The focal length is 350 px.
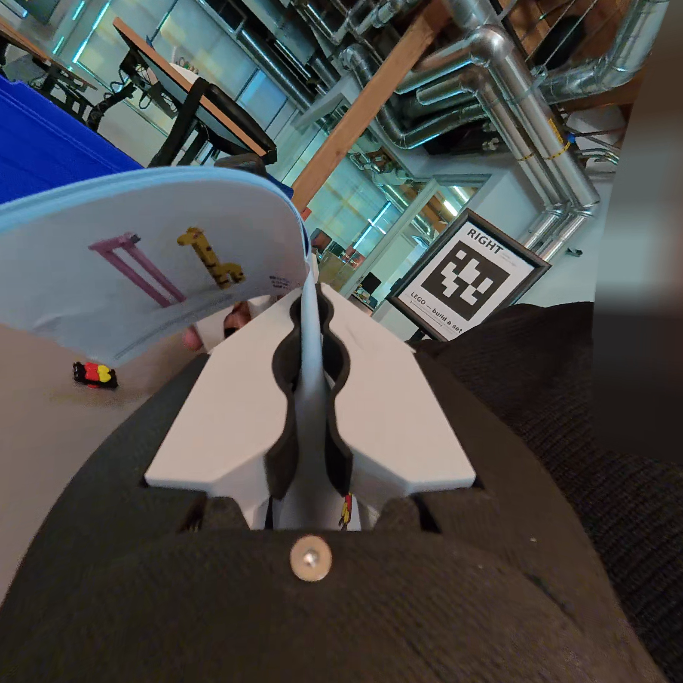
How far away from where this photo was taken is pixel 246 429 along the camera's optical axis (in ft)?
0.24

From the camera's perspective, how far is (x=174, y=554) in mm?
51

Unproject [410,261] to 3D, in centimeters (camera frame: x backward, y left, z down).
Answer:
(-475.2, -91.9, -111.6)

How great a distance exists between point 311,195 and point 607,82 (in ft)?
6.46

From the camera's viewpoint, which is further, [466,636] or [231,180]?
[231,180]

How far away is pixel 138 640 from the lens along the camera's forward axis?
43mm

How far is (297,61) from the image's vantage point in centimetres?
465.8

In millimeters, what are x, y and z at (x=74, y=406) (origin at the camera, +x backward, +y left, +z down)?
(-214, 173, 41)

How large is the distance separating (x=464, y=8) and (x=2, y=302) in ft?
10.22

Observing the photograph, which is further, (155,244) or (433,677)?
(155,244)

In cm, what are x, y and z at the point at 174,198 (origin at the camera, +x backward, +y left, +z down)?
(-9.3, 4.8, -4.1)

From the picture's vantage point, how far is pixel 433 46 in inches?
115.73

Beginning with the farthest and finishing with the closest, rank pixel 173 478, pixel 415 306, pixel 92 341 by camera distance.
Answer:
pixel 415 306 > pixel 92 341 > pixel 173 478

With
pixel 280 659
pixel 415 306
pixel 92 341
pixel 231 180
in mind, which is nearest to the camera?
pixel 280 659

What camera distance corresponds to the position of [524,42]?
2802mm

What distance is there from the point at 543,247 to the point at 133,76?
3117 millimetres

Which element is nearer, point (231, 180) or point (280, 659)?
point (280, 659)

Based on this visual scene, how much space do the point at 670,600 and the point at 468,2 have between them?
3.09 m

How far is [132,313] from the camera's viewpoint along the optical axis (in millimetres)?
128

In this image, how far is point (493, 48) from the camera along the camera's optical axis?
6.790 feet

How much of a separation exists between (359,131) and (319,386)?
10.172ft

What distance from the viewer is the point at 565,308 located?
36.6 centimetres

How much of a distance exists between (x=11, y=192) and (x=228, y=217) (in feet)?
1.31
